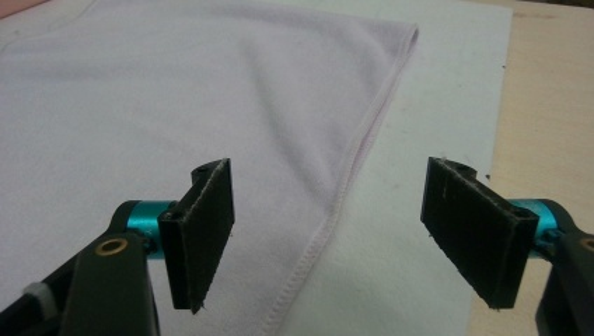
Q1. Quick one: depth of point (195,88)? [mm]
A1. Approximately 247 mm.

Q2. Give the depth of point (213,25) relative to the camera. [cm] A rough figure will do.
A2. The depth is 32 cm.

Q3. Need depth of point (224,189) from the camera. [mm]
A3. About 95 mm from the camera.

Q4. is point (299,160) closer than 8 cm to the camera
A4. No

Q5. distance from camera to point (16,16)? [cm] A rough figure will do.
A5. Depth: 38 cm.

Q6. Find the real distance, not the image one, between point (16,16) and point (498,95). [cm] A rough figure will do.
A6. Approximately 53 cm.

